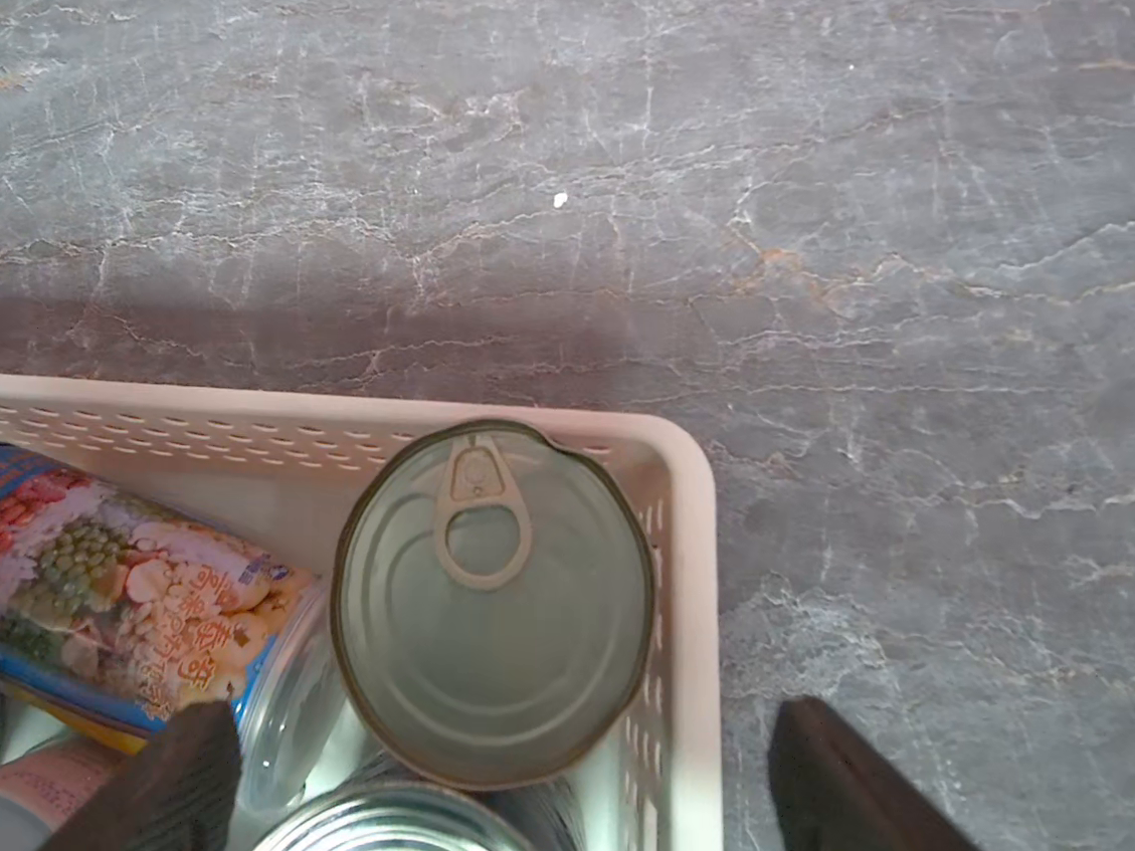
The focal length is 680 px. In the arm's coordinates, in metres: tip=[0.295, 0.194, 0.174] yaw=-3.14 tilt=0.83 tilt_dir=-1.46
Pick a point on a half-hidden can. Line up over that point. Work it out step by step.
Half-hidden can: at (495, 557)
Spot straight below the gripper: (524, 707)
Error right in the picture ≈ -0.007 m
Error up in the picture ≈ 0.030 m
Picture right, in the arm's axes = (cos(yaw), sin(yaw)) = (cos(-3.14), sin(-3.14)) = (-1.000, -0.002)
Picture up, in the arm's axes = (-sin(yaw), cos(yaw)) = (0.002, -1.000)
Move = error right × picture right + error up × picture up = -0.007 × (-1.000, -0.002) + 0.030 × (0.002, -1.000) = (0.007, -0.030) m
Target = tip + move = (0.295, 0.194) + (0.007, -0.030) = (0.302, 0.164) m
Distance to move = √(0.007² + (-0.030)²) = 0.031 m
Lined up before the move (within 0.02 m)? 0.031 ≥ 0.02, so no
